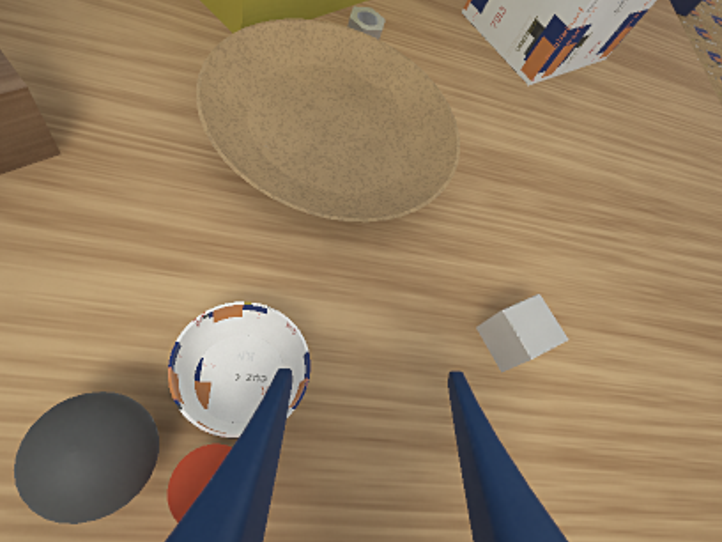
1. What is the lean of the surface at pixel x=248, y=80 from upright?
68 degrees.
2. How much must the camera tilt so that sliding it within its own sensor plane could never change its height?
31 degrees.
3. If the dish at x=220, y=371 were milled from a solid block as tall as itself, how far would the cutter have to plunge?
0.8 inches.
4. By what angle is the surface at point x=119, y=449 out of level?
35 degrees.
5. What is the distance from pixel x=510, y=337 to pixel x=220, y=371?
5.7 inches.
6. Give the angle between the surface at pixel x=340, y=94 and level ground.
0 degrees.
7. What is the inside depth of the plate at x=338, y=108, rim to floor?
0.5 inches.
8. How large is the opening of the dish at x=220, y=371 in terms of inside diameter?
2.1 inches.
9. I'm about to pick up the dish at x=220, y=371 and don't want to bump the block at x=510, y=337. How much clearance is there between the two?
4.0 inches.
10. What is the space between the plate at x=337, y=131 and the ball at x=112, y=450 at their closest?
4.5 inches.
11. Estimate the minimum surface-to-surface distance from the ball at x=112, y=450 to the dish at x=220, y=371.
0.4 inches.
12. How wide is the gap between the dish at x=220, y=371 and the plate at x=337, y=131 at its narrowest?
2.4 inches.
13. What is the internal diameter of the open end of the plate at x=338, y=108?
6.4 inches.
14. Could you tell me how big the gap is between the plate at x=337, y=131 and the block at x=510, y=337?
2.9 inches.
